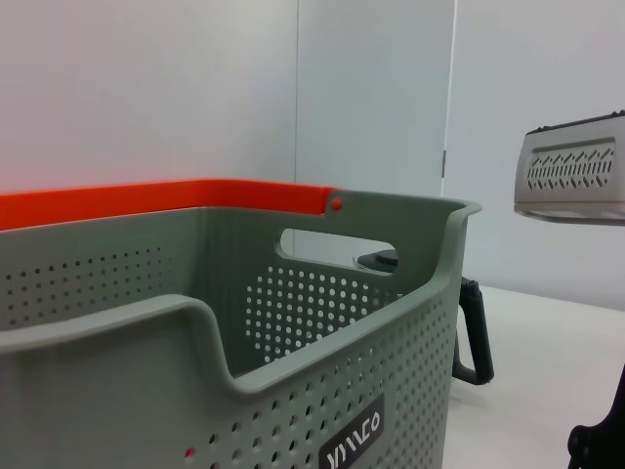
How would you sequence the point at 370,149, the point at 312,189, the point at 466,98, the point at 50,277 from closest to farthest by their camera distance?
the point at 50,277 → the point at 312,189 → the point at 370,149 → the point at 466,98

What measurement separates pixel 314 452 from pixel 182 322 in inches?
4.05

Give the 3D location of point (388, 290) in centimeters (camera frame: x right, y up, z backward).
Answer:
(6.2, -4.0, -45.5)

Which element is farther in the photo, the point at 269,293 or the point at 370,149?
the point at 370,149

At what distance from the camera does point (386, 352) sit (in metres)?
0.287

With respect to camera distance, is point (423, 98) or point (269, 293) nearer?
point (269, 293)

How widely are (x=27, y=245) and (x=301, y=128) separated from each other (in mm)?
327

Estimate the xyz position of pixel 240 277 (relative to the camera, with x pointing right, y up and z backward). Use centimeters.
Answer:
(-5.8, -3.4, -51.9)

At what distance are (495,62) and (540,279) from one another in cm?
33.1

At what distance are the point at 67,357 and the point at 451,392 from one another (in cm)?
47.1

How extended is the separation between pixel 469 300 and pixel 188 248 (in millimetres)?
244

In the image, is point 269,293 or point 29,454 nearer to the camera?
point 29,454

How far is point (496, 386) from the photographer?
57.6cm

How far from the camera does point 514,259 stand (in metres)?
0.912

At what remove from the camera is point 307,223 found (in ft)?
1.590

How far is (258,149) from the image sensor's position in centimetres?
58.8

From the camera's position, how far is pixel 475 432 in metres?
0.488

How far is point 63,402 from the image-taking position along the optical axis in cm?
14.8

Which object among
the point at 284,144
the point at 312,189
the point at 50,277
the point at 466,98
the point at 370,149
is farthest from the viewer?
the point at 466,98

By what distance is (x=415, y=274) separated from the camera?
1.433 feet

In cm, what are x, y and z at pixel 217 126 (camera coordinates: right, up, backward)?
(-8.1, 10.1, -53.9)

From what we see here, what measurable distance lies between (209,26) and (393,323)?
345 millimetres

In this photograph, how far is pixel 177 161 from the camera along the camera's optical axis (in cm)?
50.6
